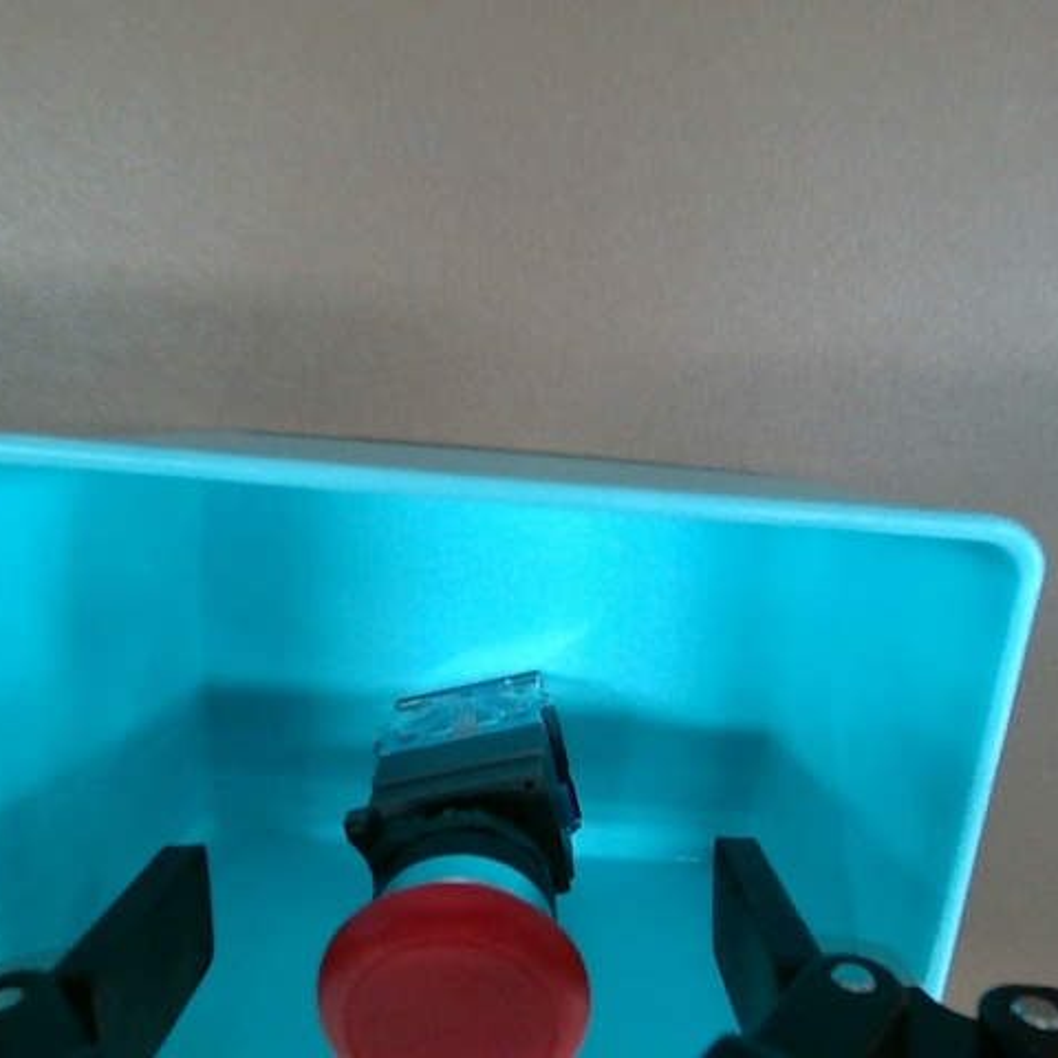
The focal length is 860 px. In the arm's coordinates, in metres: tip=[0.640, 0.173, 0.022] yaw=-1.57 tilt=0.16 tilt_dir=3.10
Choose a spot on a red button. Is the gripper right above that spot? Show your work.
Red button: pixel (452, 988)
Where the gripper would land: (466, 861)
Error right in the image ≈ 0.001 m
Error up in the image ≈ 0.007 m, after correcting for the viewing angle (in raw pixels, the point is below the landing spot)
Image right, in the arm's axes = (cos(yaw), sin(yaw)) = (cos(-1.57), sin(-1.57)) = (0.001, -1.000)
Image up, in the arm's axes = (-sin(yaw), cos(yaw)) = (1.000, 0.001)
Move = error right × image right + error up × image up = 0.001 × (0.001, -1.000) + 0.007 × (1.000, 0.001) = (0.007, -0.001) m
New position = tip + move = (0.640, 0.173) + (0.007, -0.001) = (0.647, 0.172) m
Length of the move = √(0.007² + (-0.001)²) = 0.007 m
Lined up (within 0.02 m)? 0.007 < 0.02, so yes
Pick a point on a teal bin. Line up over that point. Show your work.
Teal bin: pixel (472, 497)
Where the gripper would land: (466, 861)
Error right in the image ≈ 0.005 m
Error up in the image ≈ 0.075 m
Image right, in the arm's axes = (cos(yaw), sin(yaw)) = (cos(-1.57), sin(-1.57)) = (0.001, -1.000)
Image up, in the arm's axes = (-sin(yaw), cos(yaw)) = (1.000, 0.001)
Move = error right × image right + error up × image up = 0.005 × (0.001, -1.000) + 0.075 × (1.000, 0.001) = (0.075, -0.005) m
New position = tip + move = (0.640, 0.173) + (0.075, -0.005) = (0.715, 0.168) m
Length of the move = √(0.075² + (-0.005)²) = 0.075 m
Lined up before the move (within 0.02 m)? 0.075 ≥ 0.02, so no
